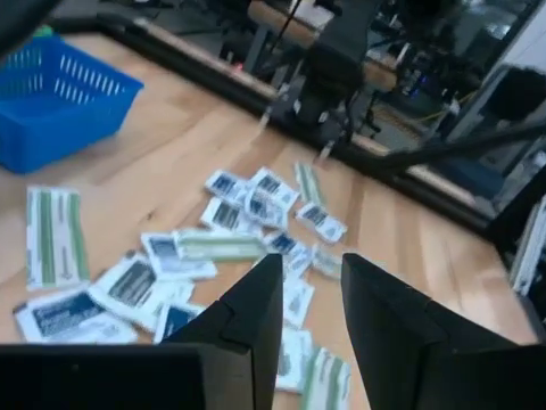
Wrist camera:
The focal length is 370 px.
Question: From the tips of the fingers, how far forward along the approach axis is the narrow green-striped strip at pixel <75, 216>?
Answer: 0.159 metres

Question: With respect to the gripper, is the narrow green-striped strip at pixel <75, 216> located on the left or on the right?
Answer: left

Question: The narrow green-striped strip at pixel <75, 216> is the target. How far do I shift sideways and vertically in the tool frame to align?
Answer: left by 0.164 metres, down by 0.044 metres

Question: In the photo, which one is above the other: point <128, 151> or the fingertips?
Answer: point <128, 151>

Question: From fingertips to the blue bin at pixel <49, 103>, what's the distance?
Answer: 0.382 metres

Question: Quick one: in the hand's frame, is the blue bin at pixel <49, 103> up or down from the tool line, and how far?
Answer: up by 0.029 metres

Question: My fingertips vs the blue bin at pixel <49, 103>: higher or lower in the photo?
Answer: lower

